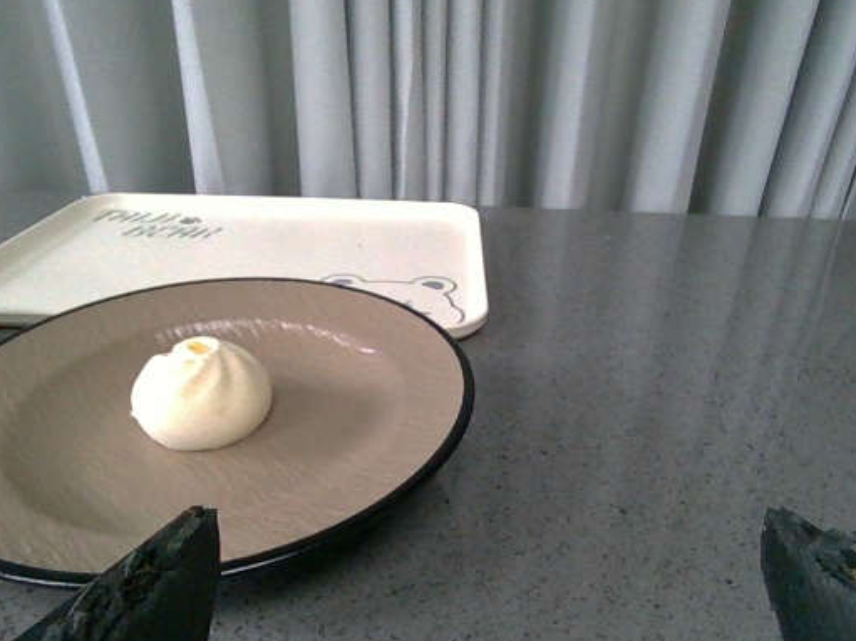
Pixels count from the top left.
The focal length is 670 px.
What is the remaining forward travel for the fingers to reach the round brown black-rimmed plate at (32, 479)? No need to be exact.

~0.12 meters

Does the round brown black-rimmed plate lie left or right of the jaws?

Left

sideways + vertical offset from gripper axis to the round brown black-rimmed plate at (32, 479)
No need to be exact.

0.16 meters left; 0.09 meters down

